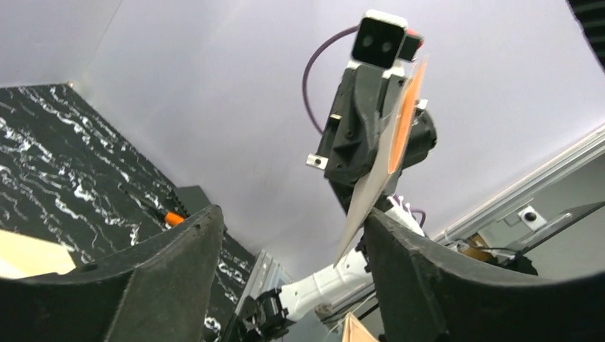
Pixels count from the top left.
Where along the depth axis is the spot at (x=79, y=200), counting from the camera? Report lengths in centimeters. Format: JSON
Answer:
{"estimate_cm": 61.5}
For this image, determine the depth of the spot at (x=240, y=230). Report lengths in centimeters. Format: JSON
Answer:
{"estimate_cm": 92.4}
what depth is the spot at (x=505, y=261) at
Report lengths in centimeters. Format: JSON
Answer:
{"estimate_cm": 65.1}
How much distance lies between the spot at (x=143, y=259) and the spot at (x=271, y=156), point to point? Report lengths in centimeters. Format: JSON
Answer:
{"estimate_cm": 76.5}
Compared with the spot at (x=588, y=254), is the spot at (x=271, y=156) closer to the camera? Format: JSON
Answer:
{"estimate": true}
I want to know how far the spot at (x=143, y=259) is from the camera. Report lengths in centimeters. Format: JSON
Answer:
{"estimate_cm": 8.1}
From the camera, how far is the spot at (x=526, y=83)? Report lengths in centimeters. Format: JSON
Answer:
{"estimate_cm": 67.3}
